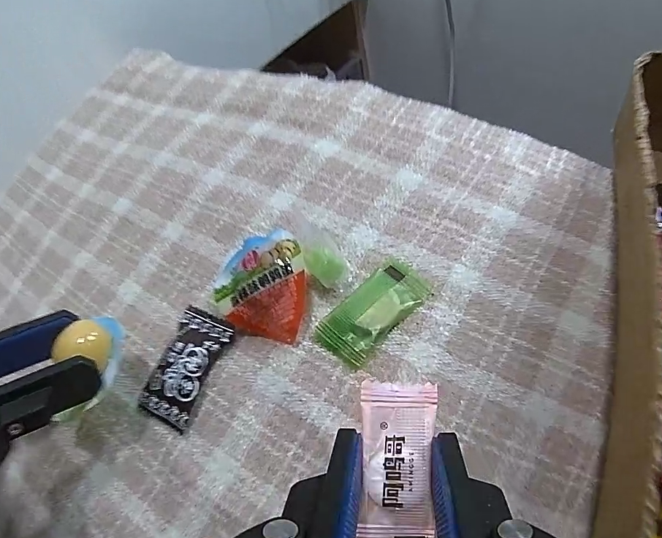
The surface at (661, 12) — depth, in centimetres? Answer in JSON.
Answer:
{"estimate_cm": 35.1}
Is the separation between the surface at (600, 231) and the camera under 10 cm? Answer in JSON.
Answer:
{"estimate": false}
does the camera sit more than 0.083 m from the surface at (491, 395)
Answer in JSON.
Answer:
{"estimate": true}
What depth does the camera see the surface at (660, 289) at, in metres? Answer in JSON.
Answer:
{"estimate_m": 0.093}
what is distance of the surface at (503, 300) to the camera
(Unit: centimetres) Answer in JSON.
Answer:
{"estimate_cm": 16.6}
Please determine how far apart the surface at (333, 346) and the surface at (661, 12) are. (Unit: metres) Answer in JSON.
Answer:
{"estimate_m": 0.529}
